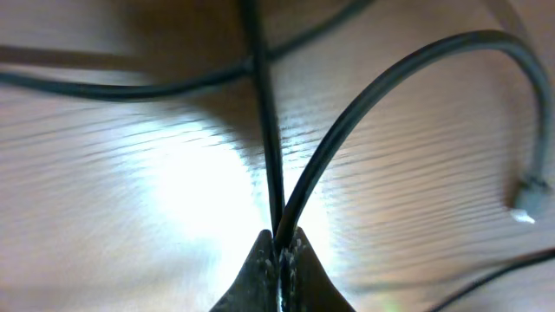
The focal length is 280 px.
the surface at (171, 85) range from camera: 0.092m
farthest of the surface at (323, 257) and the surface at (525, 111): the surface at (323, 257)
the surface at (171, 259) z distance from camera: 0.139m
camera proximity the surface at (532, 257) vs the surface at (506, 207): the surface at (506, 207)
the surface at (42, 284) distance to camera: 0.135m
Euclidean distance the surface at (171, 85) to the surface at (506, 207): 0.185m
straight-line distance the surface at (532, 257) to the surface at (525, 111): 0.134m
